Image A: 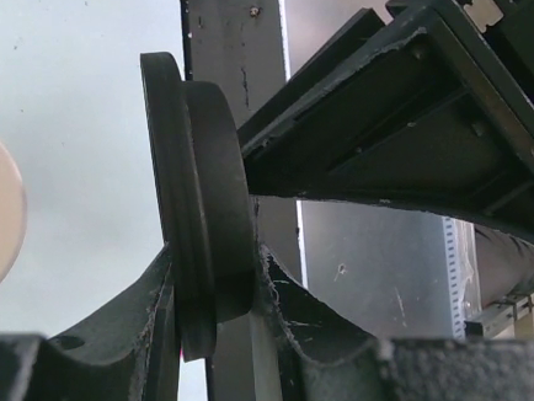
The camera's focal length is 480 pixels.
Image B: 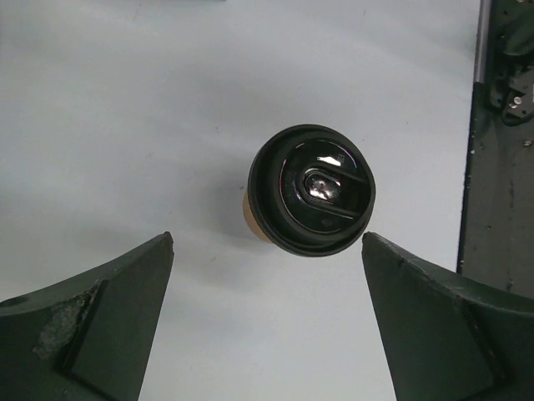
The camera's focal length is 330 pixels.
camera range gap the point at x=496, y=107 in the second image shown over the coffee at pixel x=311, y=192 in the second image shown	19.8cm
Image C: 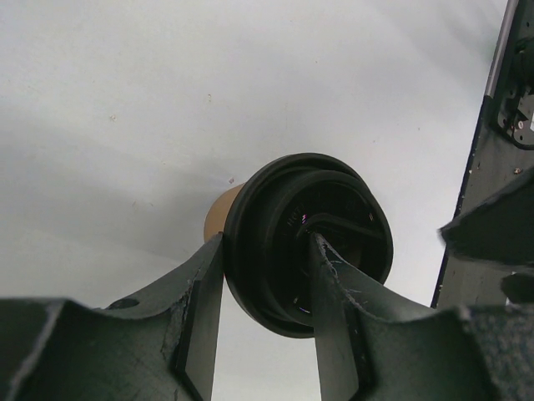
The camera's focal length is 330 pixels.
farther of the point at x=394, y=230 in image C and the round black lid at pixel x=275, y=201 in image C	The point at x=394, y=230 in image C
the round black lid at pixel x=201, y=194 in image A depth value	10.6cm
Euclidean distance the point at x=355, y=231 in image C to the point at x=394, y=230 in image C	17.8cm
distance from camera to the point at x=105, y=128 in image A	32.9cm
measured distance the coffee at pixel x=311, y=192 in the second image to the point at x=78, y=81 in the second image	23.0cm
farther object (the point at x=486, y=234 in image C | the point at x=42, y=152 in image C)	The point at x=42, y=152 in image C
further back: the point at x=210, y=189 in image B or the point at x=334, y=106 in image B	The point at x=334, y=106 in image B
